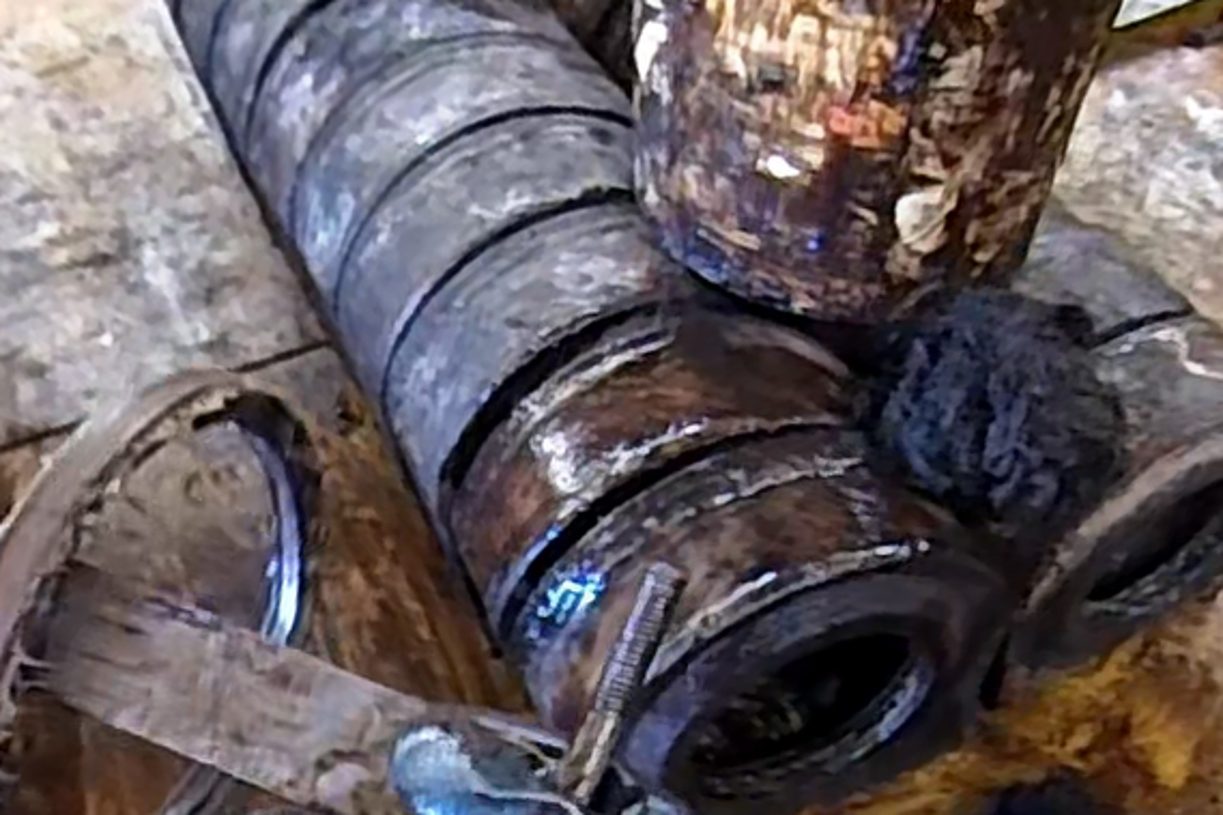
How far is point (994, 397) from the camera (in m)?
0.73
